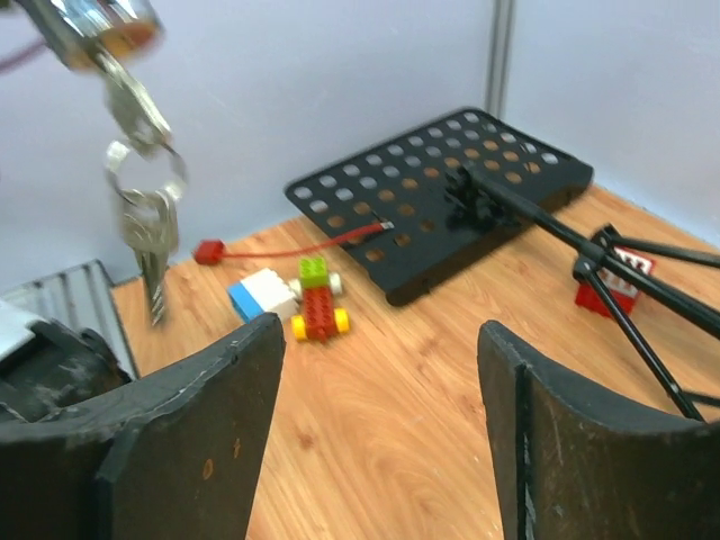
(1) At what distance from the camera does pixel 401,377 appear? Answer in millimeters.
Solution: The depth is 515 millimeters.
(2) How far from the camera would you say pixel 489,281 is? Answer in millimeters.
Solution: Around 611 millimeters.
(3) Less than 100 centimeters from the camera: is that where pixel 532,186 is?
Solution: Yep.
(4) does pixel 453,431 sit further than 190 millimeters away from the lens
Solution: Yep.
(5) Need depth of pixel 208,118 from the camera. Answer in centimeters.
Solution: Maybe 67.2 centimeters.
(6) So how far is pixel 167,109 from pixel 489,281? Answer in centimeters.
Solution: Around 47.2 centimeters.
